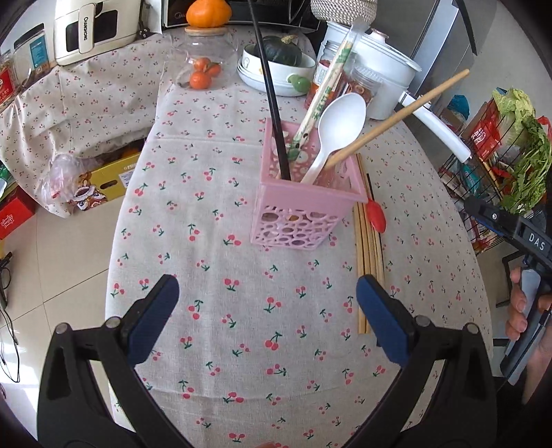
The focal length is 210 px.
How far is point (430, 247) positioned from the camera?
257 millimetres

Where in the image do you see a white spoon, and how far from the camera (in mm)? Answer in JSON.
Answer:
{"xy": [340, 126], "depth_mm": 157}

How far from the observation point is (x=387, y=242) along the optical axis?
0.24m

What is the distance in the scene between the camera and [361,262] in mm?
218

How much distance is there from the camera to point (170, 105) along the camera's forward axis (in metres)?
0.30

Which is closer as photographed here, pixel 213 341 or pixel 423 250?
pixel 213 341

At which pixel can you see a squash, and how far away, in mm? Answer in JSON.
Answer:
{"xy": [283, 51], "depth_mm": 309}

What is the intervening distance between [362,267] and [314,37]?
0.74 meters

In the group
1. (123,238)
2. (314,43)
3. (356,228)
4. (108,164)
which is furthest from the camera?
(314,43)

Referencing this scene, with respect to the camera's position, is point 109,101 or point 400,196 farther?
point 109,101

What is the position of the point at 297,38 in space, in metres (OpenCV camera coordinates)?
(0.101, -0.576, 0.500)

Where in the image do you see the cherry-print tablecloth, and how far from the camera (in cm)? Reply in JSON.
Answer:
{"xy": [221, 276], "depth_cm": 18.9}

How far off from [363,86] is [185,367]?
1.466 feet

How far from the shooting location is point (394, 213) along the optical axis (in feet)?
0.90

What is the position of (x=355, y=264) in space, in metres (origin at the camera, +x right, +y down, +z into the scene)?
(0.100, 0.053, 0.220)

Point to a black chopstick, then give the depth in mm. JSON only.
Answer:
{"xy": [269, 90], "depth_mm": 148}

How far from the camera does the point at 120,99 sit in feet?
1.19

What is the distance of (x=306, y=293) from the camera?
19.5cm

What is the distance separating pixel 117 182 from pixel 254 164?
45.7 cm

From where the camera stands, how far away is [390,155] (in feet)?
1.16

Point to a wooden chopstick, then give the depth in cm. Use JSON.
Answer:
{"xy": [395, 119], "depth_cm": 12.2}

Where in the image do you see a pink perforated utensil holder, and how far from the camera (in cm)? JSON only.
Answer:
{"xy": [304, 203], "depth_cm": 14.9}

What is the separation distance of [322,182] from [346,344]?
0.16 metres
